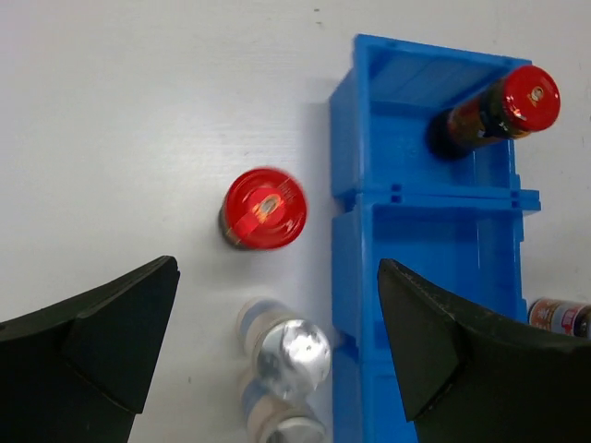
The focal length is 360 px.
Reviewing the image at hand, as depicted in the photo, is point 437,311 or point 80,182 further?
point 80,182

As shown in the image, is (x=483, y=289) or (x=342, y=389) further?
(x=483, y=289)

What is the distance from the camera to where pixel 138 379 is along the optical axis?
4.50 inches

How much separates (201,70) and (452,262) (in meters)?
0.390

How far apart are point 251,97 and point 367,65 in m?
0.145

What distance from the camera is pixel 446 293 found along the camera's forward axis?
10.3 cm

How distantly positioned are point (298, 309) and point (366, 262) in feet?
0.421

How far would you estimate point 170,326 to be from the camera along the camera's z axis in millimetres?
386

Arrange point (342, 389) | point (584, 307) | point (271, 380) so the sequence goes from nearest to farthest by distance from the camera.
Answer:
point (271, 380)
point (342, 389)
point (584, 307)

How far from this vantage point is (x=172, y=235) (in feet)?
1.289

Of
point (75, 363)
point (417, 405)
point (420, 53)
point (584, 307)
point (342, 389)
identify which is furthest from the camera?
point (584, 307)

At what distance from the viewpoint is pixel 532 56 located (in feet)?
1.733

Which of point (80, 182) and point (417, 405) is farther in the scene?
point (80, 182)

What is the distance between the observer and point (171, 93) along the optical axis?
0.404 m

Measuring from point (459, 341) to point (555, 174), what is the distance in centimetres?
57.6

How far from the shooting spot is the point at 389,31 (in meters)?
0.475

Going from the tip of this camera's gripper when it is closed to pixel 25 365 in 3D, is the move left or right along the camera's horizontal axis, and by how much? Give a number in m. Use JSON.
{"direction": "left", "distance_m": 0.044}

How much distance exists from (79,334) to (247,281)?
327 millimetres

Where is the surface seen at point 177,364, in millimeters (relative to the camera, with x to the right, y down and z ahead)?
(-118, 148, 385)

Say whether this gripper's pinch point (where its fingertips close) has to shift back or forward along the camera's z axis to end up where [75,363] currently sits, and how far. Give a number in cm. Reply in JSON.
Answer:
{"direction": "back", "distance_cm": 6.8}

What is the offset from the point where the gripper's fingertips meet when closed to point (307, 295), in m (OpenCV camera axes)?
(0.027, 0.066, 0.273)

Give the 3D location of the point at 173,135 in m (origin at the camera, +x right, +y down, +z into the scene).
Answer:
(-0.128, -0.099, 0.401)

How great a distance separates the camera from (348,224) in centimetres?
37.9

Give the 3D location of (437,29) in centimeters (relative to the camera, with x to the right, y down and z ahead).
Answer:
(20.4, -26.9, 49.3)

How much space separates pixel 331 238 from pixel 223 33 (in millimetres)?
273

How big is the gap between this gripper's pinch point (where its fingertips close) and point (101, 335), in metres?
0.072

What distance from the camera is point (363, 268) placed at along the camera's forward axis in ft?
1.061
